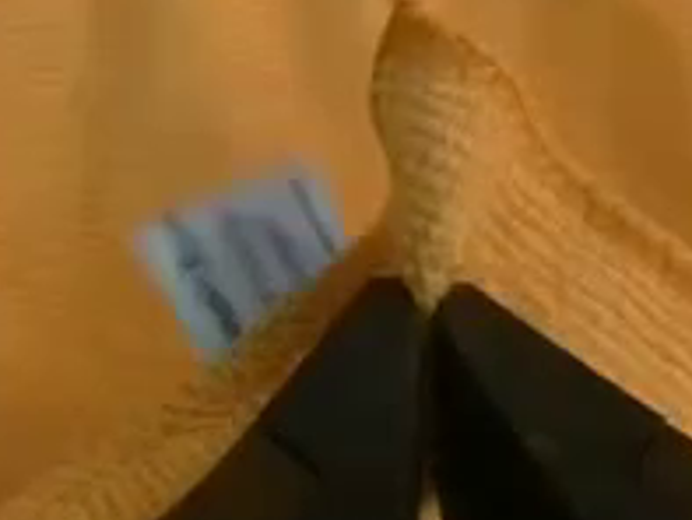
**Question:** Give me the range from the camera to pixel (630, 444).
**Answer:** 7.4 cm

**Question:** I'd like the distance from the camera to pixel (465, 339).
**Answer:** 9.1 cm

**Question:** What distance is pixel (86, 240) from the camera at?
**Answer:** 16.1 cm

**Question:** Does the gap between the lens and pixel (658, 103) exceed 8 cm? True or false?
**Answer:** true

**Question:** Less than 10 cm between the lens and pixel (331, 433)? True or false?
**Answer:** true

